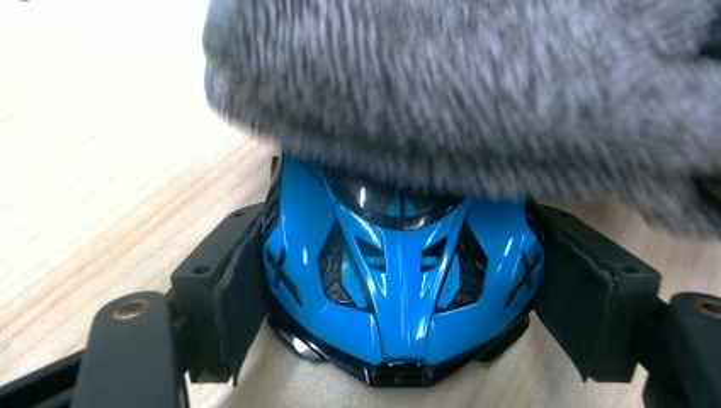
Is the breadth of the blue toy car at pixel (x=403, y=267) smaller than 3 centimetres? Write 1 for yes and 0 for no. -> 0
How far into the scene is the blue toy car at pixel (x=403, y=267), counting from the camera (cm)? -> 7.5
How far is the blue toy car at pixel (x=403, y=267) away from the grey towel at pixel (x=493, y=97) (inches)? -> 1.4
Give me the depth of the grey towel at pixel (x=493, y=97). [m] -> 0.065
